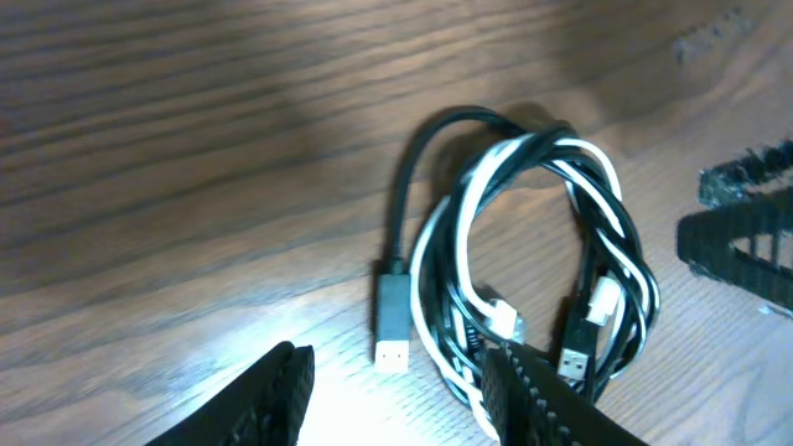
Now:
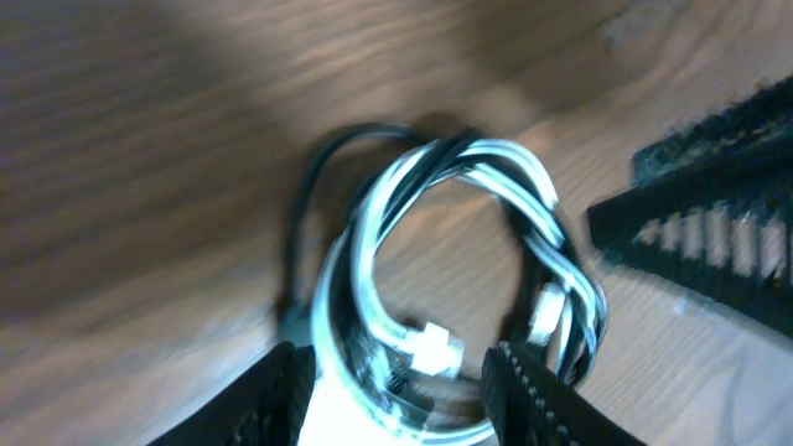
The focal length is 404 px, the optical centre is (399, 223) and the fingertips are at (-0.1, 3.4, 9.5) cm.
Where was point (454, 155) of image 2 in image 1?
[549, 144]
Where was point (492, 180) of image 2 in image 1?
[573, 172]
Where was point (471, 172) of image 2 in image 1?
[557, 161]
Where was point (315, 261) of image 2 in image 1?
[416, 225]
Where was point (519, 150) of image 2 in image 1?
[595, 149]
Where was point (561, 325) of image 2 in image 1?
[617, 309]
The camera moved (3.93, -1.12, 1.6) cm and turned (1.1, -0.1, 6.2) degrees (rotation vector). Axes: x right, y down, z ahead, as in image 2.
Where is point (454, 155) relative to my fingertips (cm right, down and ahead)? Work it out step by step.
Match in image 1: (549, 144)
Lens distortion: small
Without the rotation = (549, 144) rotated by (-1.1, 0.1, -6.2) degrees = (540, 136)
Shift in x = 540 - 454 = 86 px
Pixels from centre = 540 - 399 = 141 px
Depth = (focal length * move right - pixels from centre * move ahead) / shift = (404 * 3.93 - 141 * 1.6) / 86 = (1587.72 - 225.6) / 86 = 1362.12 / 86 = 15.8 cm
Right of the camera = (x - centre x) * depth / focal length = (454 - 399) * 15.8 / 404 = 2.2 cm
Down from the camera = (y - centre y) * depth / focal length = (155 - 223) * 15.8 / 404 = -2.7 cm
From the fingertips = (right, down, depth) - fingertips = (2.2, -2.7, 15.8) - (-0.1, 3.4, 9.5) = (2.3, -6.1, 6.3) cm
Would closing now pinch that exact spot? no
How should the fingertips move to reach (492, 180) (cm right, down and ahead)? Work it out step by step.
Match in image 1: (573, 172)
Lens distortion: small
Without the rotation = (573, 172) rotated by (-1.1, 0.1, -6.2) degrees = (567, 161)
Shift in x = 567 - 492 = 75 px
Pixels from centre = 567 - 399 = 168 px
Depth = (focal length * move right - pixels from centre * move ahead) / shift = (404 * 3.93 - 168 * 1.6) / 75 = (1587.72 - 268.8) / 75 = 1318.92 / 75 = 17.6 cm
Right of the camera = (x - centre x) * depth / focal length = (492 - 399) * 17.6 / 404 = 4.1 cm
Down from the camera = (y - centre y) * depth / focal length = (180 - 223) * 17.6 / 404 = -1.9 cm
From the fingertips = (right, down, depth) - fingertips = (4.1, -1.9, 17.6) - (-0.1, 3.4, 9.5) = (4.2, -5.3, 8.1) cm
Would closing now pinch that exact spot? no
